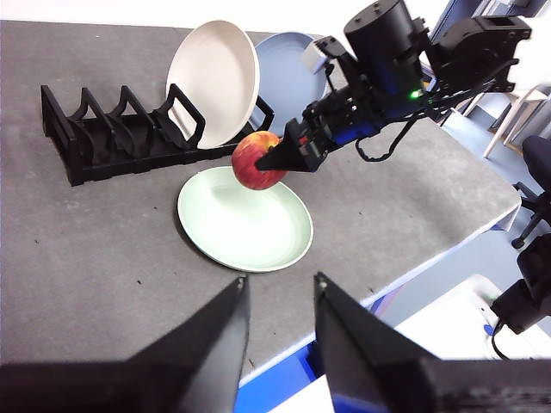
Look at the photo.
The lateral shift required before the jaws line up with the plate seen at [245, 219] is 2 inches left.
Right now, the apple is 15 inches from the gripper tips.
The fingertips would come level with the plate after a forward move of 16 inches.
